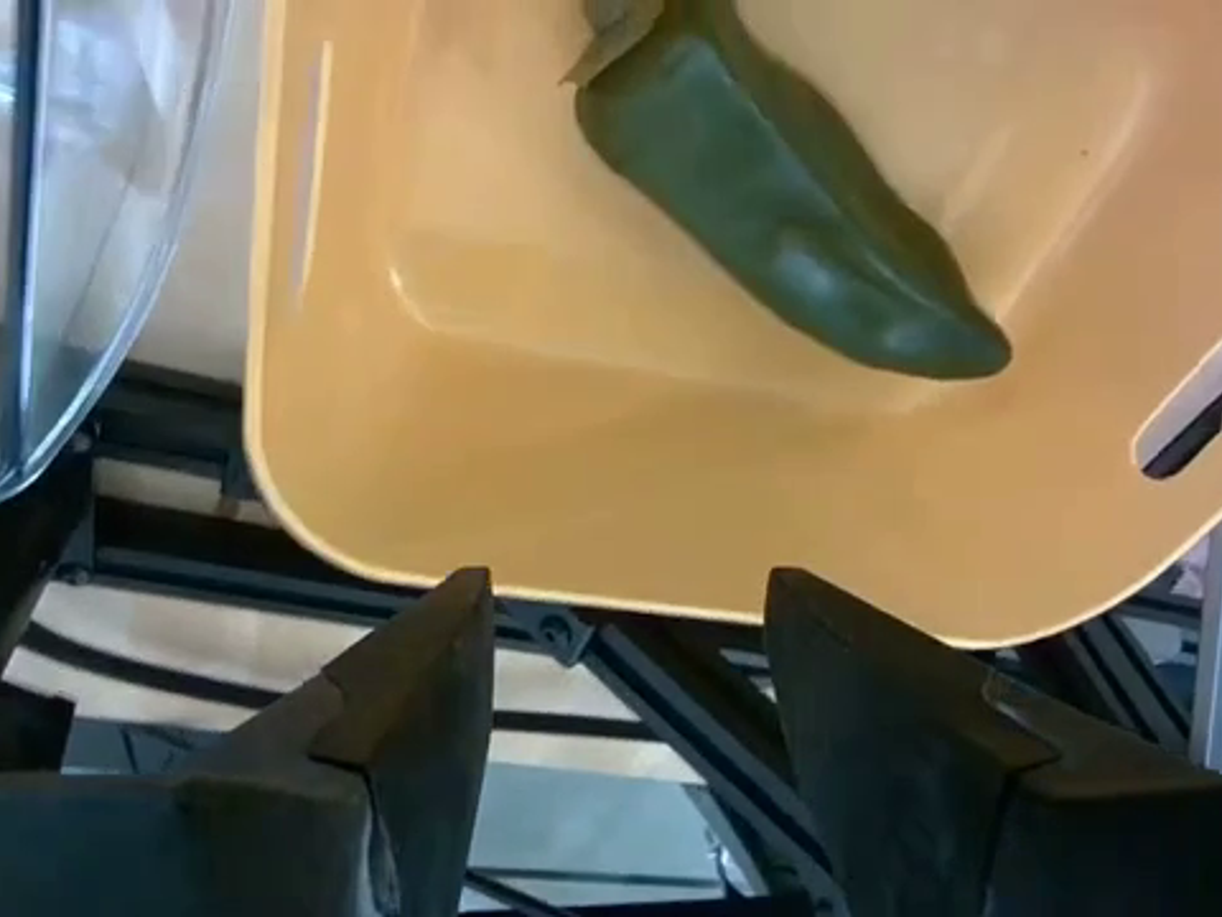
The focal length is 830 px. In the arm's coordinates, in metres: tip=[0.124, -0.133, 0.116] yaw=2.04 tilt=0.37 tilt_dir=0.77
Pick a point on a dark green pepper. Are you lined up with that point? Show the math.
Dark green pepper: at (790, 210)
Spot straight below the gripper: (541, 224)
Offset right in the image: about 0.049 m
Offset up in the image: about 0.015 m
Image right, in the arm's axes = (cos(yaw), sin(yaw)) = (cos(2.04), sin(2.04)) = (-0.452, 0.892)
Image up, in the arm's axes = (-sin(yaw), cos(yaw)) = (-0.892, -0.452)
Move = offset right * image right + offset up * image up = 0.049 * (-0.452, 0.892) + 0.015 * (-0.892, -0.452) = (-0.036, 0.037) m
Target = tip + move = (0.124, -0.133) + (-0.036, 0.037) = (0.088, -0.096) m
Length of the move = sqrt((-0.036)^2 + 0.037^2) = 0.052 m
Lined up (within 0.02 m)? 0.052 >= 0.02, so no
